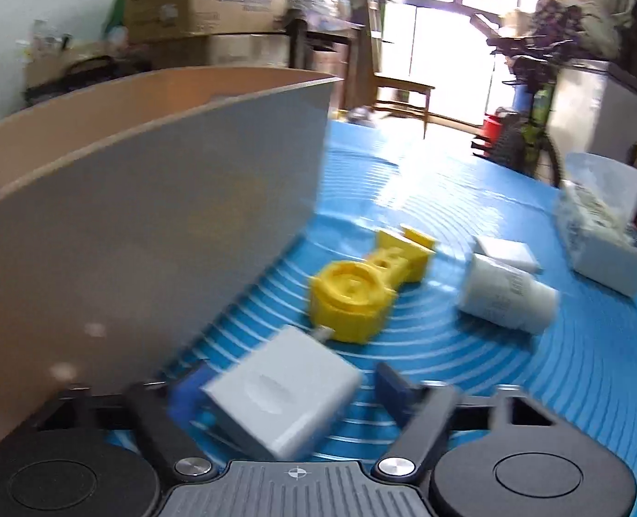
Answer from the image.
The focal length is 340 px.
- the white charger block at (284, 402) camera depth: 10.6cm
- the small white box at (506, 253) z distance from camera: 22.3cm
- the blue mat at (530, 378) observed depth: 16.2cm
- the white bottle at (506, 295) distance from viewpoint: 17.8cm
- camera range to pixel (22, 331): 6.8cm
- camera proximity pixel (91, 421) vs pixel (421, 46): Pixel (91, 421)
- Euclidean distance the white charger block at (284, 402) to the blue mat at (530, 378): 14.7cm
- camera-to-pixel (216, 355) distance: 16.4cm
